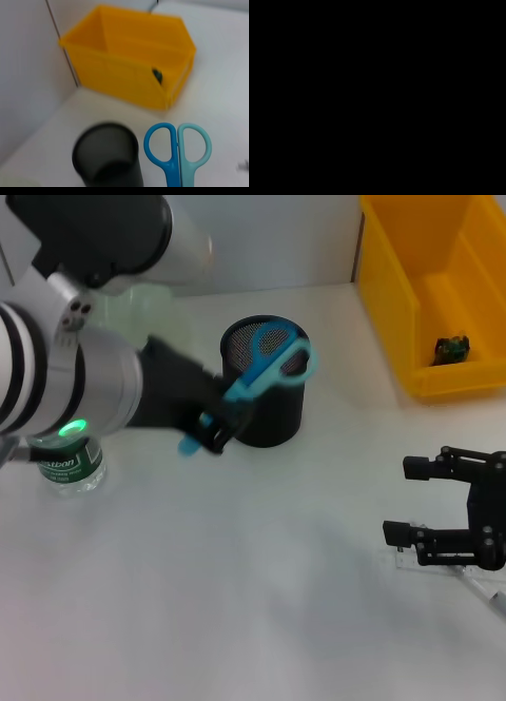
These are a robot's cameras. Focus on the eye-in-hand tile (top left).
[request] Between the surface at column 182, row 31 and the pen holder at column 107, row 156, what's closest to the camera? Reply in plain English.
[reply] The pen holder at column 107, row 156 is closer to the camera.
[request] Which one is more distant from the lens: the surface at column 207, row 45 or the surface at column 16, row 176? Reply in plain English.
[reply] The surface at column 207, row 45 is further.
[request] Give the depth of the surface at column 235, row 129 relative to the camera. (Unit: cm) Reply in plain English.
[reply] Roughly 41 cm.
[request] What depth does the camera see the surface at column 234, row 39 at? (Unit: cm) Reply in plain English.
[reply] 58 cm, roughly.
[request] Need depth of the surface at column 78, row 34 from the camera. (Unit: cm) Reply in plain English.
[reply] Maybe 47 cm.
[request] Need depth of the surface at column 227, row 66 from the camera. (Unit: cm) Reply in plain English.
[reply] Maybe 52 cm.
